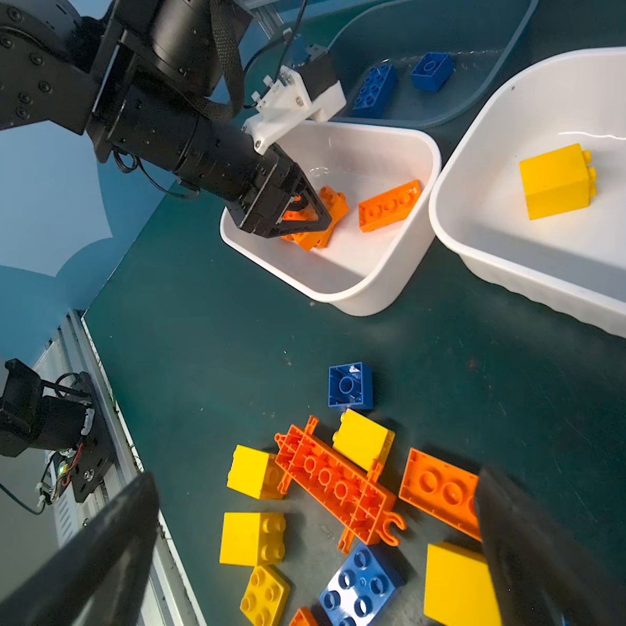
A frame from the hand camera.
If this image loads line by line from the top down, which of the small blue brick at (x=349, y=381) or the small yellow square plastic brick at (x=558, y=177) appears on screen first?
the small yellow square plastic brick
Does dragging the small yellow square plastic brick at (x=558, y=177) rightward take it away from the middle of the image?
yes
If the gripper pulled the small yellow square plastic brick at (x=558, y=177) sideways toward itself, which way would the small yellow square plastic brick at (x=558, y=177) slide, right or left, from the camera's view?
left
